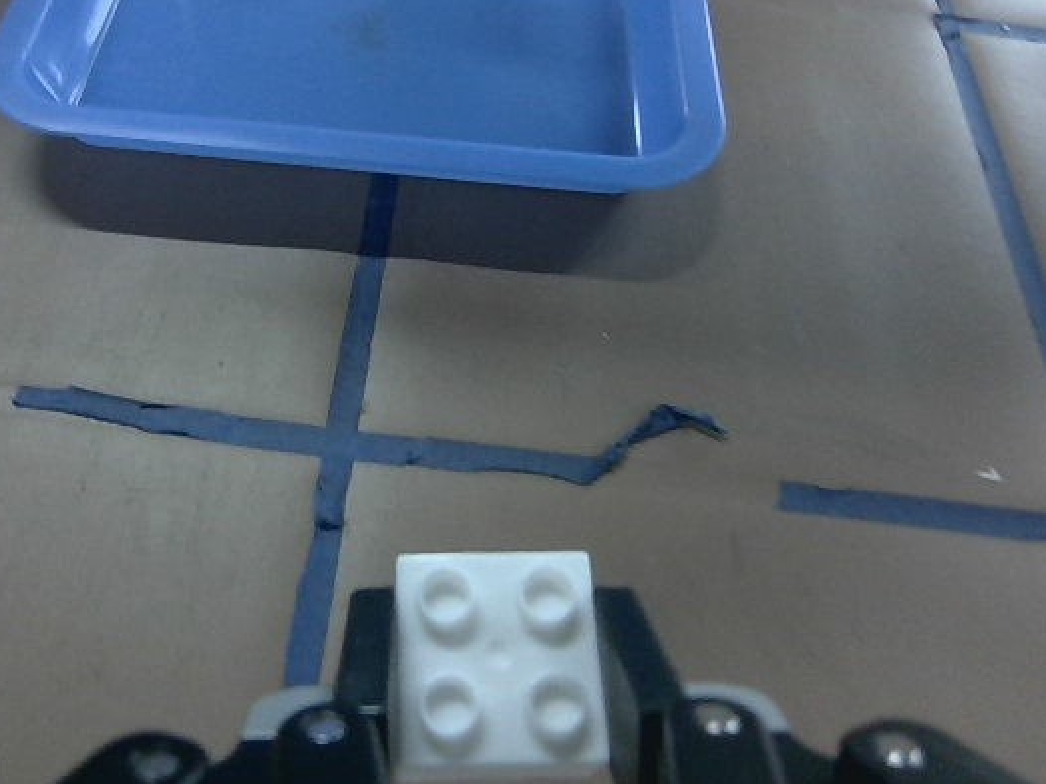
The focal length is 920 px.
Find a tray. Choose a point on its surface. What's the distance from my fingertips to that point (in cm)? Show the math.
Where the fingertips would meet: pixel (495, 654), depth: about 16.0 cm
Tray: pixel (516, 36), depth: about 39.5 cm
Forward = object depth - fingertip depth = 39.5 - 16.0 = 23.5 cm
Right of the fingertips: about 2.5 cm
Down from the fingertips: about -17.7 cm
Distance = sqrt(forward^2 + right^2 + down^2) = sqrt(23.5^2 + 2.5^2 + (-17.7)^2) = 29.5 cm
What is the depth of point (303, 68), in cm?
37.6
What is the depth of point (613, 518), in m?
0.273
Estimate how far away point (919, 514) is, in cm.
27.8
